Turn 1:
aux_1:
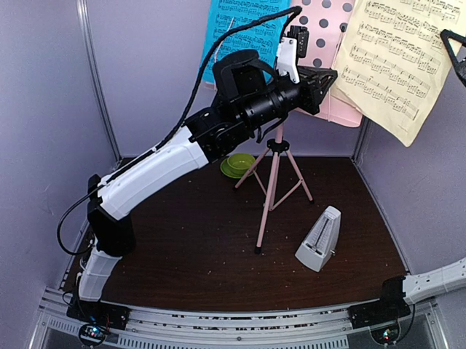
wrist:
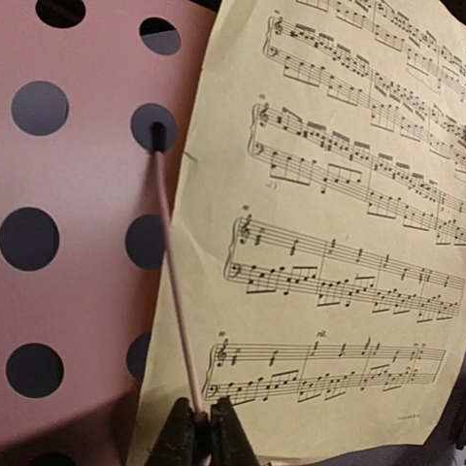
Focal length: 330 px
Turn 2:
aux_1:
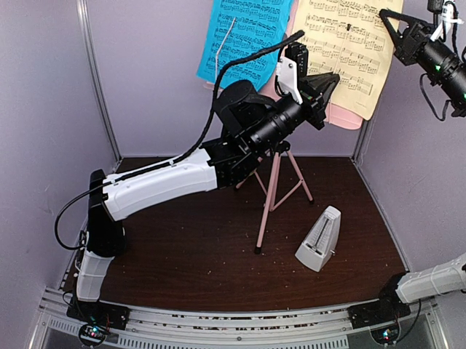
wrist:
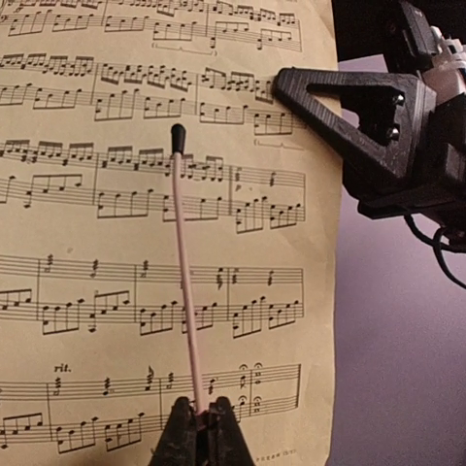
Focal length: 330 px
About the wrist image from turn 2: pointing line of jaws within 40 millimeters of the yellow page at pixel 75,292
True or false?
False

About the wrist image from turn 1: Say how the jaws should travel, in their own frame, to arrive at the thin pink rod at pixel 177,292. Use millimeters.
Travel 9 millimeters to the left, 26 millimeters up and 30 millimeters forward.

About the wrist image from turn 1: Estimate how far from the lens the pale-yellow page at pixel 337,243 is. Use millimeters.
Roughly 133 millimeters from the viewpoint.

